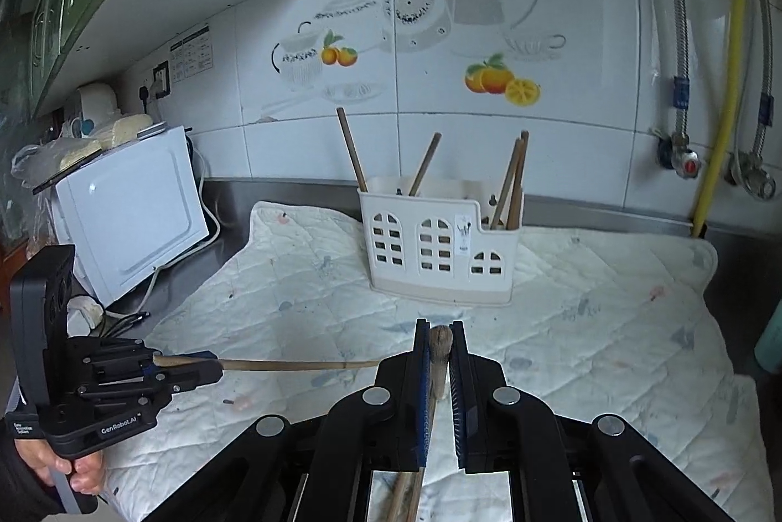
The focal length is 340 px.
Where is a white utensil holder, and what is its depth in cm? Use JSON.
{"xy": [430, 249], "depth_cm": 40.5}
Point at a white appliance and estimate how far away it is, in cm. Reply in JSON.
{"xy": [148, 204], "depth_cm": 45.2}
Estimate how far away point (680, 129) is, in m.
0.321
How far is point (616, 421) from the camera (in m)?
0.061
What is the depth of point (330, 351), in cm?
35.7
